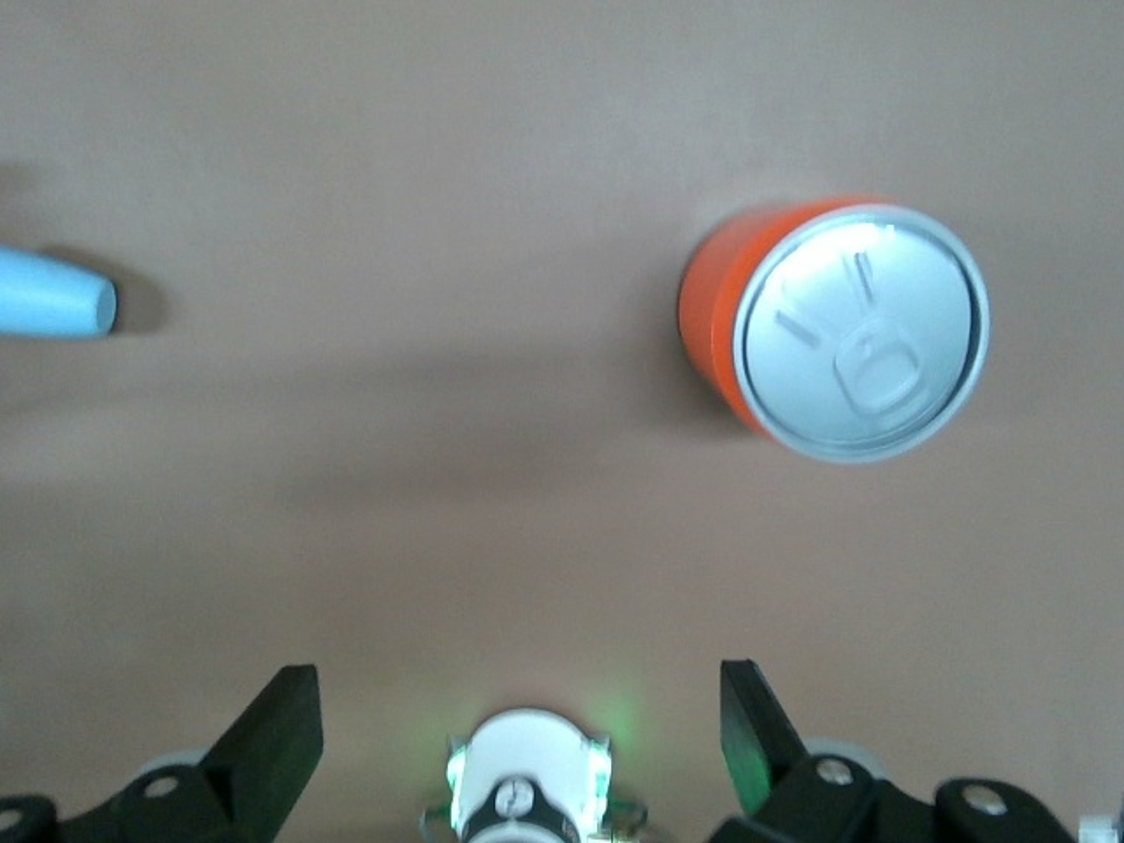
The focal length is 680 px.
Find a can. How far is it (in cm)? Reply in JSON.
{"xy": [836, 315], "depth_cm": 43.4}
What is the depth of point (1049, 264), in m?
0.61
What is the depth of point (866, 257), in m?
0.42
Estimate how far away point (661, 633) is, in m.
0.73
